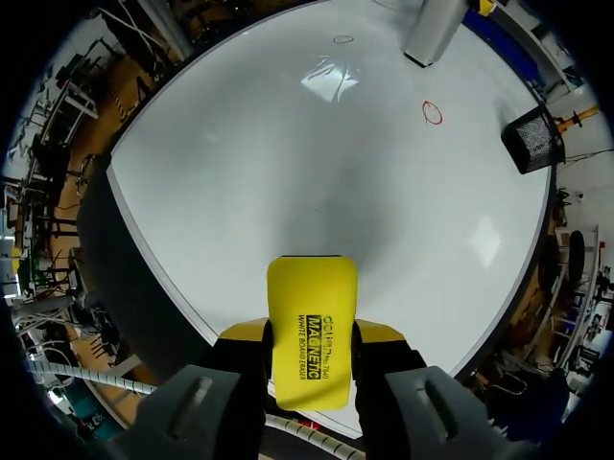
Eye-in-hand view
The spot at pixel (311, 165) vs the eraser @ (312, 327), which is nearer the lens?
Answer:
the eraser @ (312, 327)
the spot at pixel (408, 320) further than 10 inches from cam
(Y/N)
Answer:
N
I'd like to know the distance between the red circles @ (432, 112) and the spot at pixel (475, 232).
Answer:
approximately 5.9 inches
